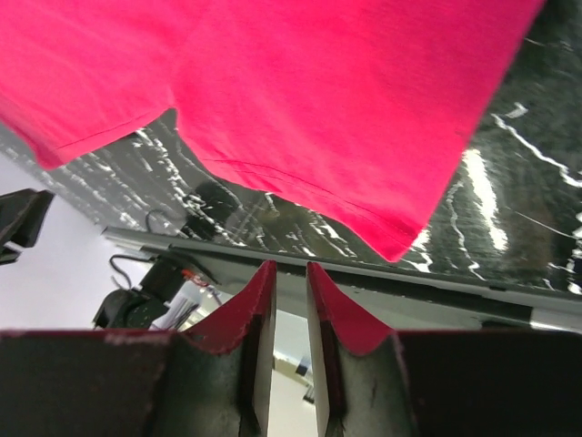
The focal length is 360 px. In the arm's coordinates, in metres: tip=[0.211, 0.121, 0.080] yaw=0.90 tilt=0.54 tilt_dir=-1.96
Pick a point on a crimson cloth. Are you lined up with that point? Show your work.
Crimson cloth: at (274, 100)
Going straight down, the gripper lands at: (359, 156)
Offset right in the image: about -0.046 m
Offset up in the image: about 0.022 m
Image right, in the arm's axes = (cos(yaw), sin(yaw)) = (cos(0.90), sin(0.90)) = (0.622, 0.783)
Image up, in the arm's axes = (-sin(yaw), cos(yaw)) = (-0.783, 0.622)
Move = offset right * image right + offset up * image up = -0.046 * (0.622, 0.783) + 0.022 * (-0.783, 0.622) = (-0.046, -0.022) m
Target = tip + move = (0.211, 0.121) + (-0.046, -0.022) = (0.165, 0.099) m
Distance to move = sqrt((-0.046)^2 + (-0.022)^2) = 0.051 m
Lined up (within 0.02 m)? 0.051 >= 0.02, so no
